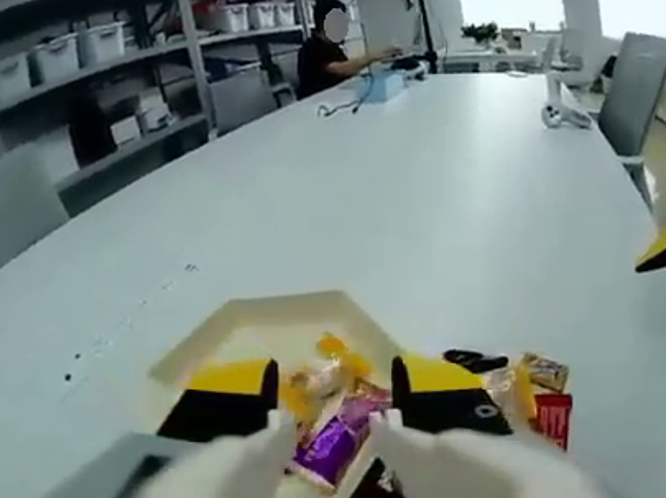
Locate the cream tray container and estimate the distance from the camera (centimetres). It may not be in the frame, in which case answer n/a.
(229, 334), 31.3 cm
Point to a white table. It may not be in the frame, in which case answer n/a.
(456, 189)
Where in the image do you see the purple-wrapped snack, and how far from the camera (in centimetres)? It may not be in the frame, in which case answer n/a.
(337, 441), 19.9 cm
